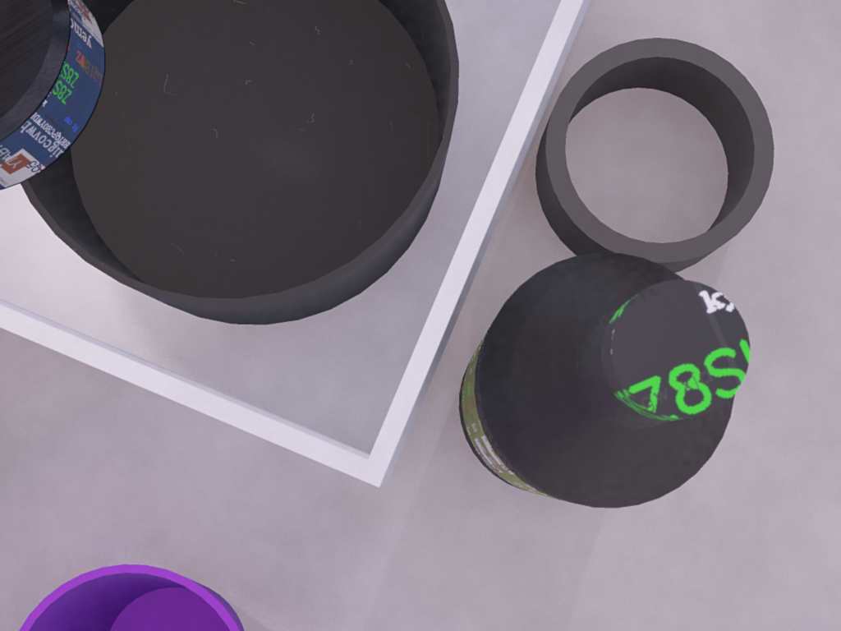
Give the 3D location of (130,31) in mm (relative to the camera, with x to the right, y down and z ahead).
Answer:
(-126, -123, 613)

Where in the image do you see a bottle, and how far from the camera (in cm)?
[604,381], 32.9 cm

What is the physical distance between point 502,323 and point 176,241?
230mm

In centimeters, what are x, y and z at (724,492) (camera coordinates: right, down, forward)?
(12.9, 7.5, 60.1)

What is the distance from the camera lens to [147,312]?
23.79 inches

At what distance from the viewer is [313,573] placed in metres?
0.597

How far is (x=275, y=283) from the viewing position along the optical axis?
602 millimetres

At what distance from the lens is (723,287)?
24.01 inches

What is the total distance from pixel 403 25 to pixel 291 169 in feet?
0.259

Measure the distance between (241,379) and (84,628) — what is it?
0.120 m

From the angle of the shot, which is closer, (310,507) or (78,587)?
(78,587)

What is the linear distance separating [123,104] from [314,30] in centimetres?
8.8

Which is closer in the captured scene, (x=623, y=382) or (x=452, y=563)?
(x=623, y=382)

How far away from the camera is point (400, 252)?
58.8cm

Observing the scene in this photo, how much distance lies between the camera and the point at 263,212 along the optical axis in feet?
1.985

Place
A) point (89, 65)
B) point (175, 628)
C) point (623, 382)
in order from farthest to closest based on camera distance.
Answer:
point (175, 628) > point (89, 65) > point (623, 382)

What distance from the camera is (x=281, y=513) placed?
0.599 m

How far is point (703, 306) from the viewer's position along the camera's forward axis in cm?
30.6
